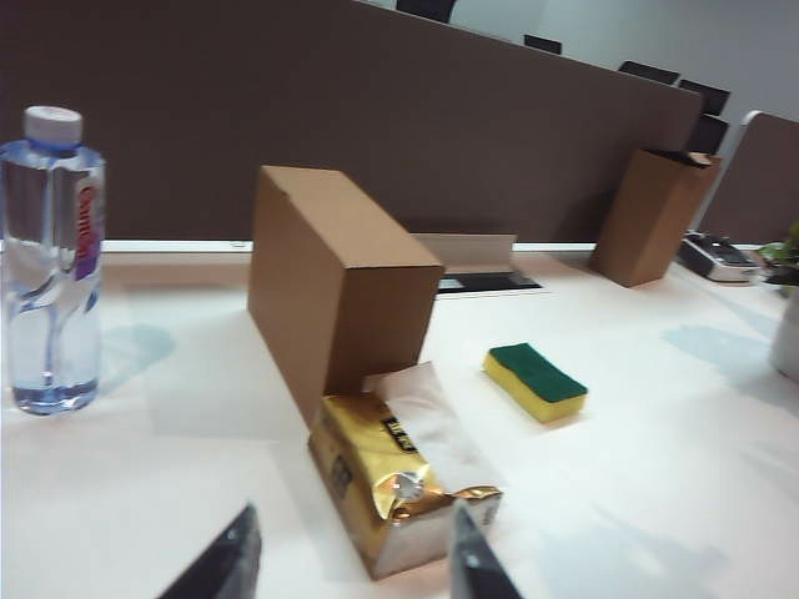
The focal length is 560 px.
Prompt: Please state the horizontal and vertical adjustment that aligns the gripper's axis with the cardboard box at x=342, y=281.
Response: Left by 4.5 cm, down by 11.4 cm.

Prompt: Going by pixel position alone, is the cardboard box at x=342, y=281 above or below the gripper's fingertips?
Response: Above.

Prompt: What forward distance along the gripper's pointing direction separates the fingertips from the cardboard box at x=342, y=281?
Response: 31.5 cm.

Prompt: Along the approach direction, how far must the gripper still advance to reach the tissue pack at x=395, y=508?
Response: 20.2 cm.

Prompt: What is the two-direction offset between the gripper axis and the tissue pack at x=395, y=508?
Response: Left by 0.3 cm, down by 22.8 cm.

